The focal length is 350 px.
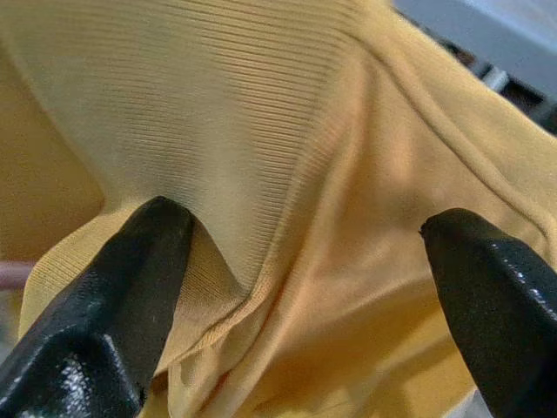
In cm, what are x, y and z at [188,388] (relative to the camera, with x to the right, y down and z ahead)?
(-3.0, 6.1, 11.7)

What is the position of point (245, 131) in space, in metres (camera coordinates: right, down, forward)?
(-0.007, -0.015, 0.071)

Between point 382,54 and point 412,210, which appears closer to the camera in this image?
point 382,54

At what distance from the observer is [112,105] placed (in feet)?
0.257

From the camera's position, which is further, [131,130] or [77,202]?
[77,202]

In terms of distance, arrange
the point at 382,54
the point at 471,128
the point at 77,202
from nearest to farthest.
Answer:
1. the point at 382,54
2. the point at 471,128
3. the point at 77,202

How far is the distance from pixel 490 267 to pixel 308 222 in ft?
0.128

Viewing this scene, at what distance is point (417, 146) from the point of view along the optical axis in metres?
0.083

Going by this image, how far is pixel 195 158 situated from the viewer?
83 mm

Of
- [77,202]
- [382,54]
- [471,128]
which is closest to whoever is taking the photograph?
[382,54]

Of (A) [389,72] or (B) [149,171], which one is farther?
(B) [149,171]

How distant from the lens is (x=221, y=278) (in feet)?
0.321

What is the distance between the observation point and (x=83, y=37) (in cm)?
6.7

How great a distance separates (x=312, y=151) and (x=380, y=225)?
37mm

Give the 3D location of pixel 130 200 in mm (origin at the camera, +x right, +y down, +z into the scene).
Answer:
(-42, -1, 100)

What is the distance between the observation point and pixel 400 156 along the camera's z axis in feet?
0.273

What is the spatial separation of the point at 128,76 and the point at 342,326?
0.100 meters

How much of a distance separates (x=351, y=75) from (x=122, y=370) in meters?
0.066

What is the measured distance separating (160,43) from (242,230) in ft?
0.148

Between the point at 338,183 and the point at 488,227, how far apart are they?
3.7 centimetres

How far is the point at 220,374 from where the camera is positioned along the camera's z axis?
117mm

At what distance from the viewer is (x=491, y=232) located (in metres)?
0.079

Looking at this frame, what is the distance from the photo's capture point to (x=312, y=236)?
0.089m
